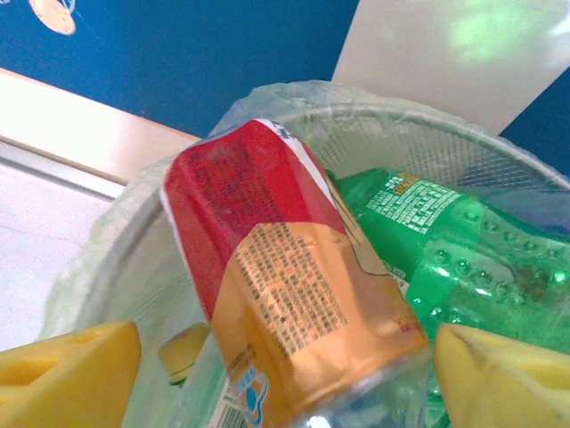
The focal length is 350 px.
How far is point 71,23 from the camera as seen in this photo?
27.5 centimetres

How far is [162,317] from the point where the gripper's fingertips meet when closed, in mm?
100

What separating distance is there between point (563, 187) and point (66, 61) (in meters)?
0.39

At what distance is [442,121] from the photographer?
0.19 meters

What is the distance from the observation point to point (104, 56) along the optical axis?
294 millimetres

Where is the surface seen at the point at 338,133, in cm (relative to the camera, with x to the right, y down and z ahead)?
(3.0, -4.3, 18.6)

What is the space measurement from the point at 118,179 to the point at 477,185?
41.9cm

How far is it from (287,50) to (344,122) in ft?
0.29

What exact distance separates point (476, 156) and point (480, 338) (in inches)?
5.74

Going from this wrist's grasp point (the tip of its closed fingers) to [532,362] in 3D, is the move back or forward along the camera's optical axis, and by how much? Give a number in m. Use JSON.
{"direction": "back", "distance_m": 0.023}

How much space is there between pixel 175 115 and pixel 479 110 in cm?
25.2

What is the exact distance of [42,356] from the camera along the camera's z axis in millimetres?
71

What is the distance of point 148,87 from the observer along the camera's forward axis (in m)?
0.31

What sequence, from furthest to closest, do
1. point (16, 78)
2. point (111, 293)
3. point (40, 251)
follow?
point (40, 251), point (16, 78), point (111, 293)

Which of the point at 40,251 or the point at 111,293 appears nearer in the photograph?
the point at 111,293

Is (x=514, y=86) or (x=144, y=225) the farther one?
(x=514, y=86)

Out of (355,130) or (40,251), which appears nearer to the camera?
(355,130)

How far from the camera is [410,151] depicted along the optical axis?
7.97 inches

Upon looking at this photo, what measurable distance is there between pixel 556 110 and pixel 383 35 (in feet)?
0.39

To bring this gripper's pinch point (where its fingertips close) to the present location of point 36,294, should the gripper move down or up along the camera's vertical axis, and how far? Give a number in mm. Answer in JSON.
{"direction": "down", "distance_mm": 53}

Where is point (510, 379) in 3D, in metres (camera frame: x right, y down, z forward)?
(0.042, 0.031, 0.065)

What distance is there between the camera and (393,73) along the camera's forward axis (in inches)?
9.02

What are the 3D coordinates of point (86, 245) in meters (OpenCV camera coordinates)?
(-0.064, 0.010, 0.113)

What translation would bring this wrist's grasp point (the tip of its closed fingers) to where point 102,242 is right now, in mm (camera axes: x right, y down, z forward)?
(-60, -25, 19)

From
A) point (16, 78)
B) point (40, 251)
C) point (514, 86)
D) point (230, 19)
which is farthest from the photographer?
point (40, 251)

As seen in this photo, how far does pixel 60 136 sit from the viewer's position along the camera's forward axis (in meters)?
0.42

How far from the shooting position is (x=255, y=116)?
5.91 inches
